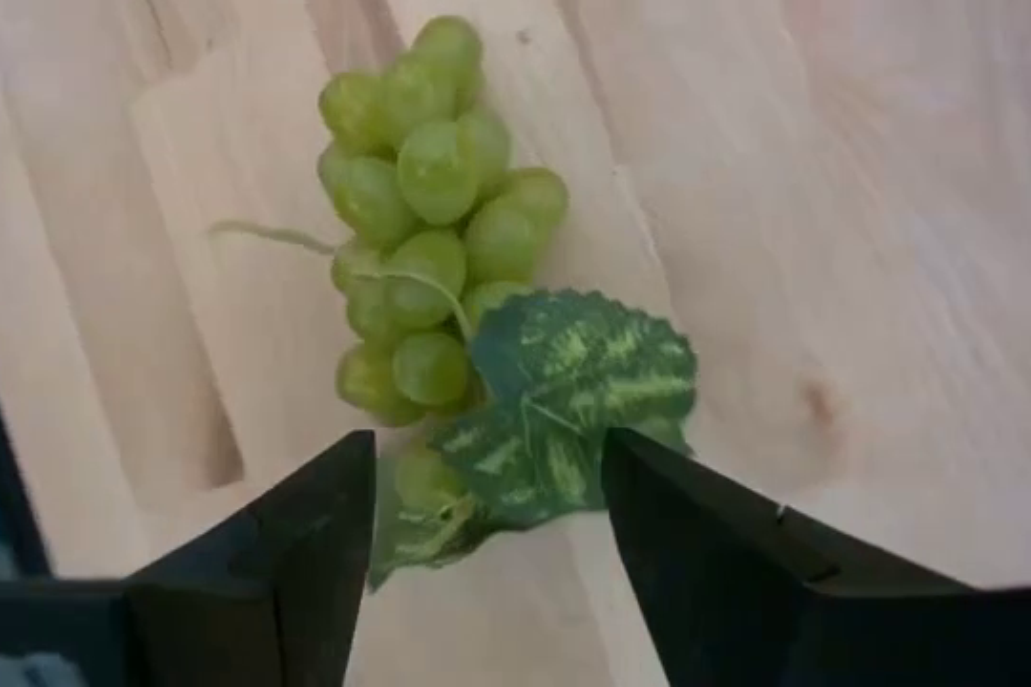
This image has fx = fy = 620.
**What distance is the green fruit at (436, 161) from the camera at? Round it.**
That's 13 cm.

